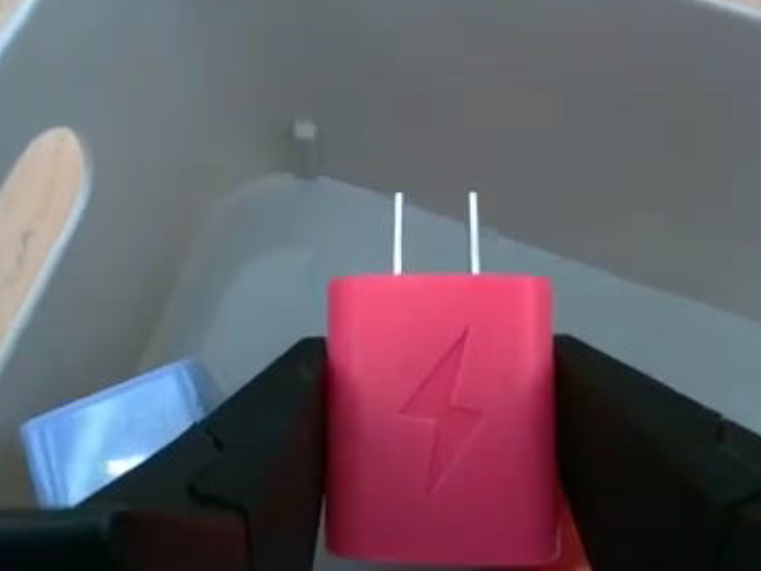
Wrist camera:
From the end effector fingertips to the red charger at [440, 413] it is 0.019 m.
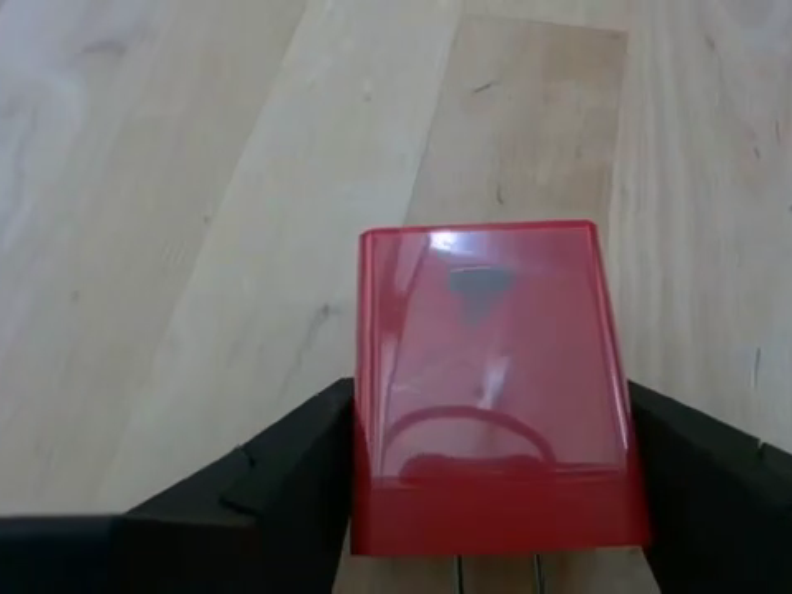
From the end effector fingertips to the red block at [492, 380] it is 0.021 m.
